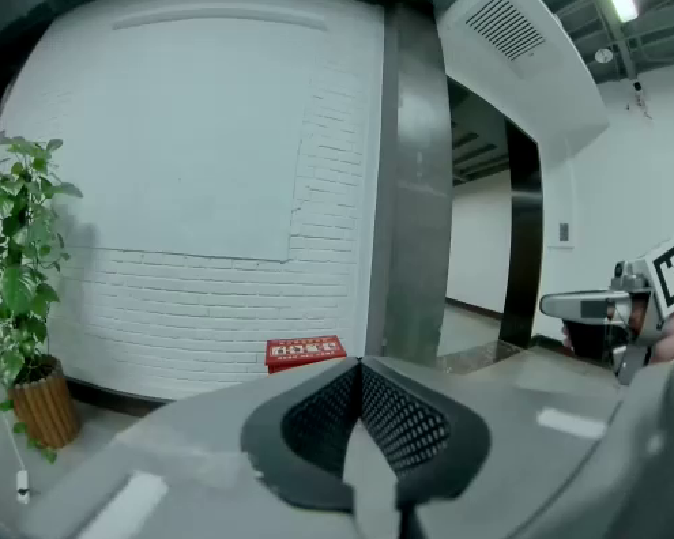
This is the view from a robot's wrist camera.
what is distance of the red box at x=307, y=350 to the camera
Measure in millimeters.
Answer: roughly 931 mm
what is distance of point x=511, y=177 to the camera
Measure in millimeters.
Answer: roughly 1889 mm
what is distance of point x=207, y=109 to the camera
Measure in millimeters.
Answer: roughly 806 mm
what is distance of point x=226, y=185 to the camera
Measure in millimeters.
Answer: roughly 900 mm
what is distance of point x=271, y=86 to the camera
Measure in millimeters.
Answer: roughly 866 mm
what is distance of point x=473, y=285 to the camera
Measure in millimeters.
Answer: roughly 2671 mm
